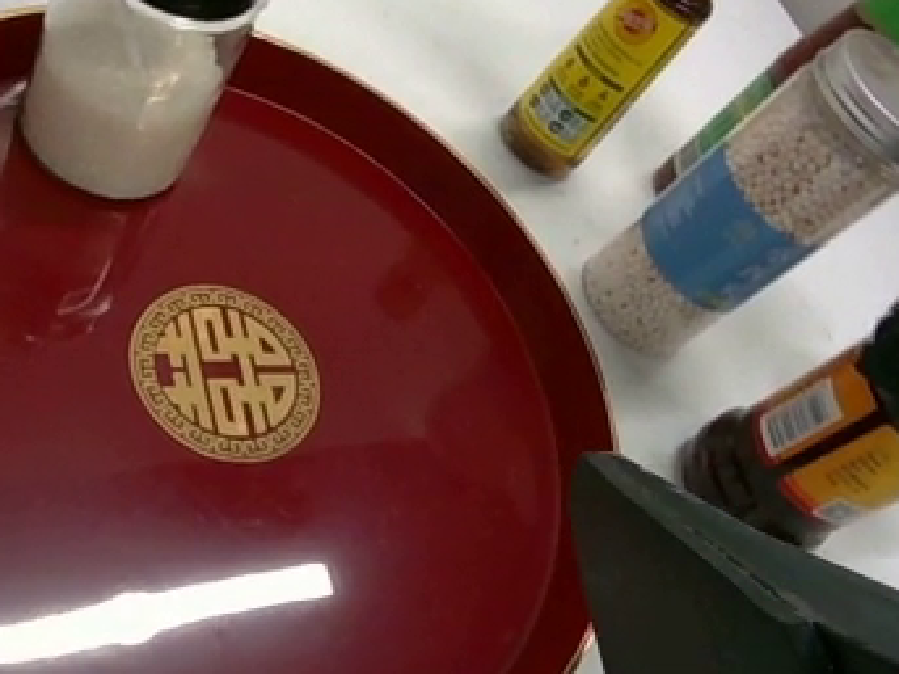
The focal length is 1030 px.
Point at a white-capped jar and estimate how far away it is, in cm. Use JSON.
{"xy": [858, 124], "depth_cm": 35.6}
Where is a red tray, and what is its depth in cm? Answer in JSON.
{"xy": [276, 407], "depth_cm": 35.8}
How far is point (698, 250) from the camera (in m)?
0.416
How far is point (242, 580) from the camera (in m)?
0.319
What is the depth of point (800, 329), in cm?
53.0
